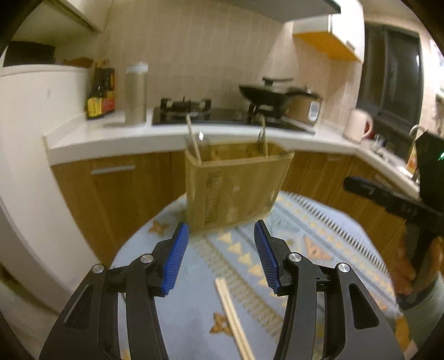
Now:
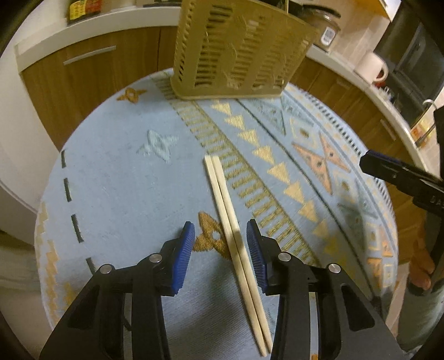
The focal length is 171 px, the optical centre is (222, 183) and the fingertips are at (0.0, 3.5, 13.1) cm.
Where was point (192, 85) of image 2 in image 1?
[202, 224]
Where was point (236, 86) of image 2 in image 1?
[233, 219]
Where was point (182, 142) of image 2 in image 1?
[199, 269]
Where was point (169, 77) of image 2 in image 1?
[184, 210]
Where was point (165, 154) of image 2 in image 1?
[189, 277]
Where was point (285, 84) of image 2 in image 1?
[275, 198]
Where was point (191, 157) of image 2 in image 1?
[206, 280]
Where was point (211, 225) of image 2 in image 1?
[221, 319]
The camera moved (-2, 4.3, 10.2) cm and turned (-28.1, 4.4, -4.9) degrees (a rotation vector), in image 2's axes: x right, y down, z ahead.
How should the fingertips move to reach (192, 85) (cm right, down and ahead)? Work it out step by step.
Match in image 1: (202, 224)
Lens distortion: too large to triangulate
Depth ≈ 17.5 cm
Right of the camera ≈ -3.6 cm
Down from the camera ≈ -11.7 cm
From the fingertips = (right, down, depth) - fingertips = (-3.6, -11.7, 17.5) - (0.0, 3.5, 13.1) = (-3.6, -15.2, 4.4) cm
Between the fingers? no
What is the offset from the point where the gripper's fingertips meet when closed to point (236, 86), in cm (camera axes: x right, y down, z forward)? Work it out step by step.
Match in image 1: (233, 219)
Lens distortion: too large to triangulate
Depth ≈ 20.0 cm
Right of the camera ≈ 1.8 cm
Down from the camera ≈ -13.0 cm
From the fingertips = (right, down, depth) - fingertips = (1.8, -13.0, 20.0) - (0.0, 3.5, 13.1) = (1.8, -16.5, 6.9) cm
Between the fingers? no
